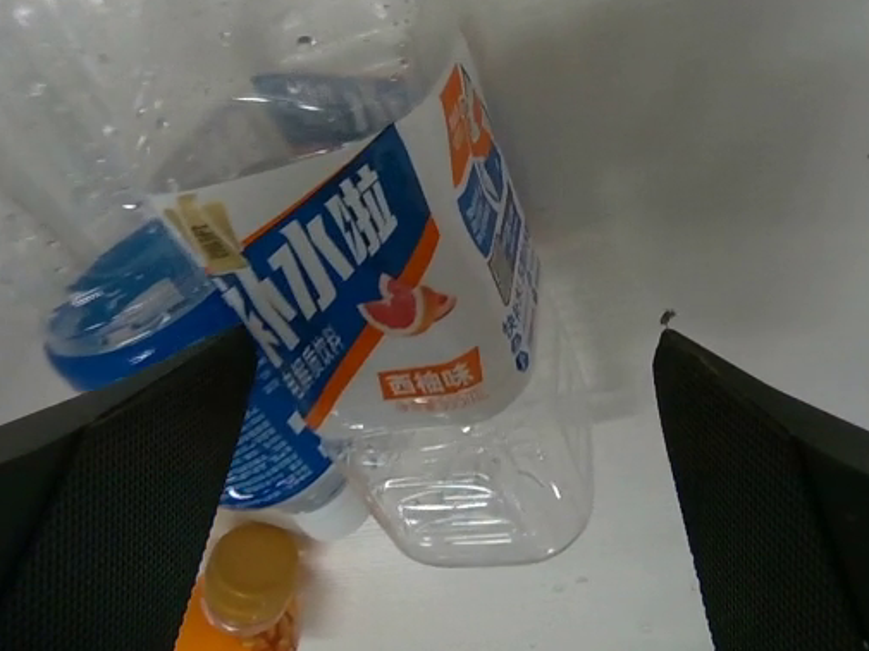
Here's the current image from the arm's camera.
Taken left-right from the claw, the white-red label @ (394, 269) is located 1cm to the left.
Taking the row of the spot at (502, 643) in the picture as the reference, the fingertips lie above it.
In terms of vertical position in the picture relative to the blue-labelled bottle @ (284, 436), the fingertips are further up.
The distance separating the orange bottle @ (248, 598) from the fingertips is 21cm.
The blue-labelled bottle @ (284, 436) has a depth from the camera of 18cm.
